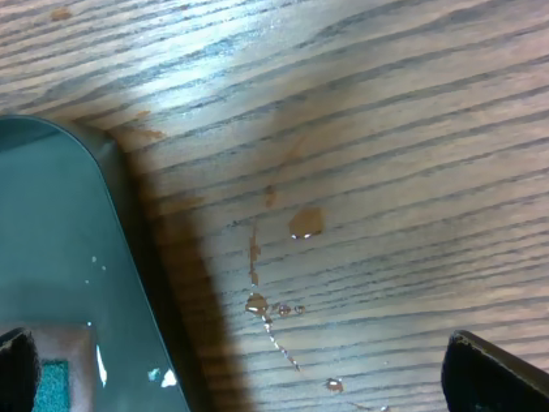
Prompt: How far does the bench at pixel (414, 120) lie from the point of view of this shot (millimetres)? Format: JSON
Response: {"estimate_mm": 161}

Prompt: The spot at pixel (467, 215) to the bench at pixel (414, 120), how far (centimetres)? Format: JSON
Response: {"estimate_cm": 4}

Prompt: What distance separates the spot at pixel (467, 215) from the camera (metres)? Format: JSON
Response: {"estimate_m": 0.17}

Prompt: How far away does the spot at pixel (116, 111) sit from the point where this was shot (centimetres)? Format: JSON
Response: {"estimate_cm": 16}

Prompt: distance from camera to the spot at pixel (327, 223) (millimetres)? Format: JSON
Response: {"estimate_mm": 172}

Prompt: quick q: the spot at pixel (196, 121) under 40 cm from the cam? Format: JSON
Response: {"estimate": true}

